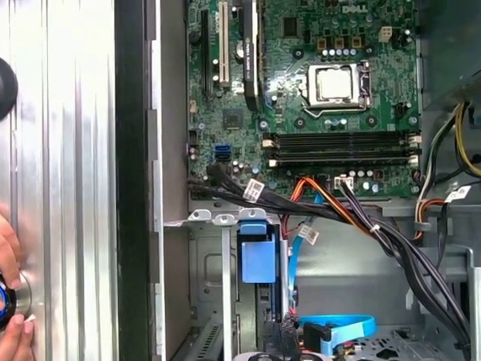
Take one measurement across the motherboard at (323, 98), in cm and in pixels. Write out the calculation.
Actual span ~ 24.2 cm
Endpoints: (189, 98), (417, 98)
Span in the image = 417 - 189 = 228 px
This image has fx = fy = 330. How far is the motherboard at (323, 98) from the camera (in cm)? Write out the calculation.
Distance from the camera = focal length * actual span / span in the image = 330 * 24.2 / 228 = 35.0 cm
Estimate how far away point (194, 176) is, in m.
0.35
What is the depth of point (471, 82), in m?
0.28
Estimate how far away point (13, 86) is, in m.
0.38
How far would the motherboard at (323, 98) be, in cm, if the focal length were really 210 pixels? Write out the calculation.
Distance from the camera = focal length * actual span / span in the image = 210 * 24.2 / 228 = 22.3 cm
